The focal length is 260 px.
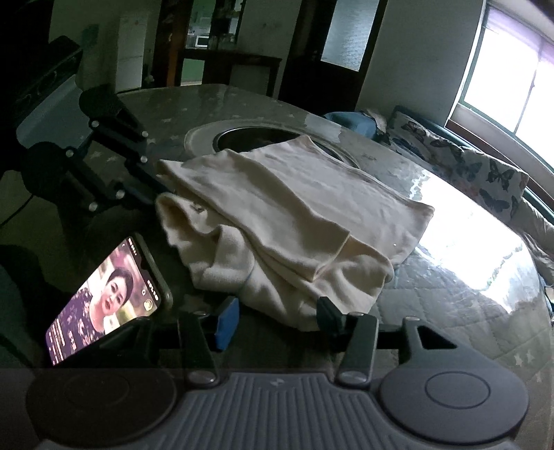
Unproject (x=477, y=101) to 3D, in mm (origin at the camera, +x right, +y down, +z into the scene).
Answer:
(2013, -1393, 1717)

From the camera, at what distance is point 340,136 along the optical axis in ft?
1.919

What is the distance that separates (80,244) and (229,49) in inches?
120.23

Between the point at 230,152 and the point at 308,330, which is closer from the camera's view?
the point at 308,330

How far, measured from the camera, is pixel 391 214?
333mm

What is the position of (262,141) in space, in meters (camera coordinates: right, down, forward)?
(-0.027, -0.185, 0.461)

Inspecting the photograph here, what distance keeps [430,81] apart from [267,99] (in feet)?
5.373

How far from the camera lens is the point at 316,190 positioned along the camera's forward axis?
0.338 m

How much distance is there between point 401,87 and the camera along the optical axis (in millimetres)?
1651

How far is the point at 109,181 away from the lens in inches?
10.76

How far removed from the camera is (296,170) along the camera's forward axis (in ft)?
1.257

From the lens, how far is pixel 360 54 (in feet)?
6.641

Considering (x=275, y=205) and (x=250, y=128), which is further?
(x=250, y=128)

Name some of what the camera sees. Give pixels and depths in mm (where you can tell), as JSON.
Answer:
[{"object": "cream garment", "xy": [294, 208], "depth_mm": 271}, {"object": "round dark inset", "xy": [249, 137], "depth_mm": 467}, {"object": "lit phone", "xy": [104, 298], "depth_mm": 157}, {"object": "glass-topped table", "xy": [450, 294]}]

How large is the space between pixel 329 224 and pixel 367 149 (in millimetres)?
405

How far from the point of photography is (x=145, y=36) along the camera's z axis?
2.852 meters

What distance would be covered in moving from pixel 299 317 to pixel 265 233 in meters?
0.088

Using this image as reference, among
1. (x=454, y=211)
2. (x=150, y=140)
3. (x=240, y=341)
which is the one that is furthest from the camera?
(x=454, y=211)
